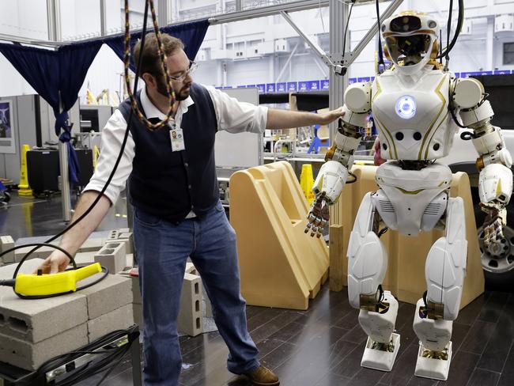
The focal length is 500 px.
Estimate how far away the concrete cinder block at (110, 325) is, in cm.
204.3
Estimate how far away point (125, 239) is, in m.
5.09
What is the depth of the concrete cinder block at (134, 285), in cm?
370.7
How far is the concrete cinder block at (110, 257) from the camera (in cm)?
410.4
